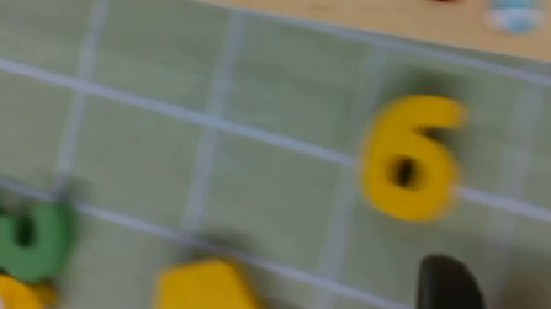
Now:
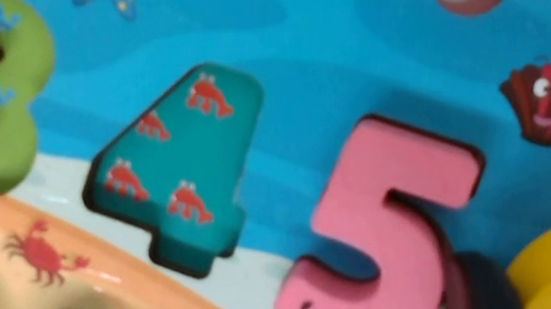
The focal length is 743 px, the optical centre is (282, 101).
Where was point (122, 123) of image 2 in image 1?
out of view
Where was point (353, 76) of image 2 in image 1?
out of view
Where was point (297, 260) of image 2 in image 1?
out of view
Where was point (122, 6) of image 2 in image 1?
out of view
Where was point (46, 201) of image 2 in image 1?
out of view
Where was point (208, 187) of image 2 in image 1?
out of view
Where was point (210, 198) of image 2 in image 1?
out of view
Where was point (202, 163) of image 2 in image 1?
out of view
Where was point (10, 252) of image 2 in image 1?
out of view
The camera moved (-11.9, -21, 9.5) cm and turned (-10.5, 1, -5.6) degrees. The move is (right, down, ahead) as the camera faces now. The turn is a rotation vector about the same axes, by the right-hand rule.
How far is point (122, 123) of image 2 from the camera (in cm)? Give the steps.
In image 1: out of view, so can't triangulate
Depth by eye ≈ 11.4 cm
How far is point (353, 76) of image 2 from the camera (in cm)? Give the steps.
In image 1: out of view, so can't triangulate
Depth by eye ≈ 10.6 cm
